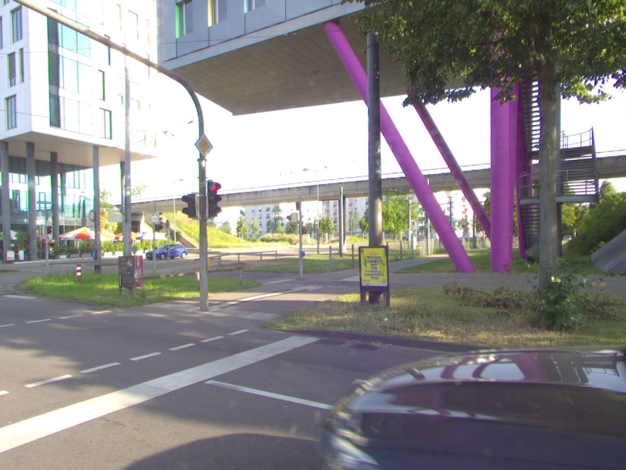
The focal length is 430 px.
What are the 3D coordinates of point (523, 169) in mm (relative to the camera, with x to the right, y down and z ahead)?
(12515, -3763, 26381)

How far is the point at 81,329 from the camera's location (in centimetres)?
792

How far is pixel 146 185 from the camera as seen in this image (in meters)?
72.8

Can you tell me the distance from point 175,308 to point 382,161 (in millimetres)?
6067

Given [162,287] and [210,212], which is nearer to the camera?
[210,212]

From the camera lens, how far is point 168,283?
50.6 feet

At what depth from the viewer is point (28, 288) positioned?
47.9ft

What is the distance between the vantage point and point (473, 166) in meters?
39.0

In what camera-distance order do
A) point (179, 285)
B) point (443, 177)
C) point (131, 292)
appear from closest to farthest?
point (131, 292), point (179, 285), point (443, 177)

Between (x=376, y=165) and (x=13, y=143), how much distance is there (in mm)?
42800

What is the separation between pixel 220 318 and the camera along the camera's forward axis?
9.34m

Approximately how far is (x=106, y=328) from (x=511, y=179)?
58.8ft

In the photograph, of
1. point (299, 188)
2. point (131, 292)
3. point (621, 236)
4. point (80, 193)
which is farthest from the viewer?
point (80, 193)

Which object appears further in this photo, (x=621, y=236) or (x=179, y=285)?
(x=621, y=236)

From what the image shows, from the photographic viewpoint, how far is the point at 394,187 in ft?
138

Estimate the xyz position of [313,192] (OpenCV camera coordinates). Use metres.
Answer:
(0.01, -4.42, 46.82)

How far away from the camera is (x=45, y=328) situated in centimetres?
801

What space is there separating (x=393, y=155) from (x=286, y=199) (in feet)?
95.4

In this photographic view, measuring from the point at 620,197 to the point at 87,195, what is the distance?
6397 cm

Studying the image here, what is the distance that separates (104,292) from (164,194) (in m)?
58.4

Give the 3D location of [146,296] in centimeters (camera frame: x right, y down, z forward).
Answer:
(-474, 168, 1203)

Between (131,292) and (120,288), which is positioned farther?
(120,288)

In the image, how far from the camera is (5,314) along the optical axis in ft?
30.8
